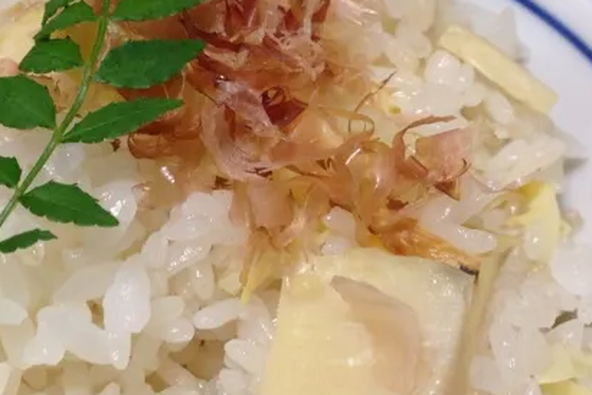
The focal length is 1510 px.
- length of the serrated green leaf seen at (118, 120): 0.014 metres.
- depth reading for the serrated green leaf seen at (118, 120): 0.177 metres.
